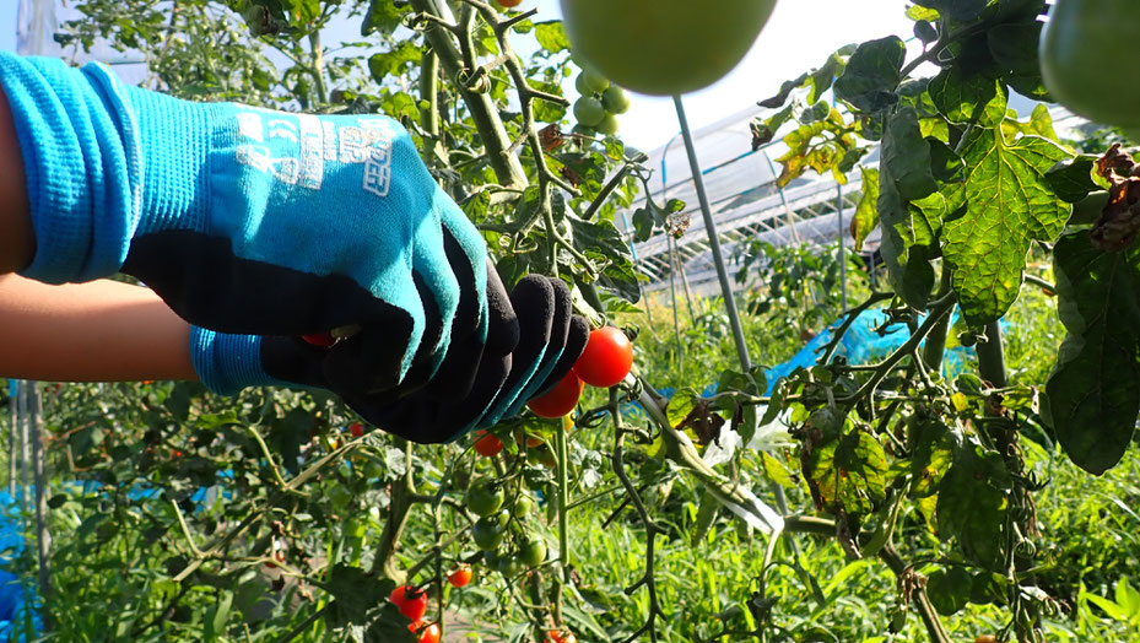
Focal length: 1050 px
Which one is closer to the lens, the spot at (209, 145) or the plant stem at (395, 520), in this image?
the spot at (209, 145)
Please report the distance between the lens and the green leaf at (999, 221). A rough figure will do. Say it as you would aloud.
forty-eight centimetres
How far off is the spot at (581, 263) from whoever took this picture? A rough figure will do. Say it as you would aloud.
sixty-six centimetres
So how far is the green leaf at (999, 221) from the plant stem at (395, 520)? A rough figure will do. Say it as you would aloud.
fifty-five centimetres
